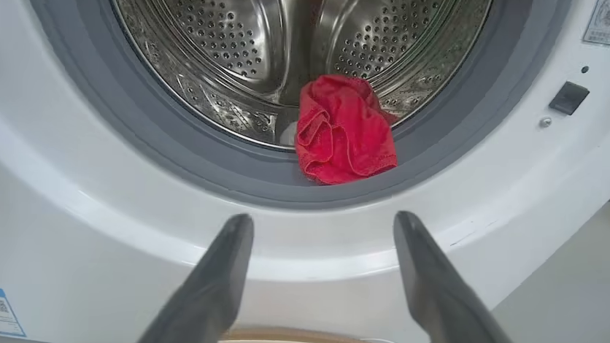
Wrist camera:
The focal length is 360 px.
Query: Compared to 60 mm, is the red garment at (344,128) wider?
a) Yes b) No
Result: a) Yes
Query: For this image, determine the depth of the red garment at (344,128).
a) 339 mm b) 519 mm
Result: a) 339 mm
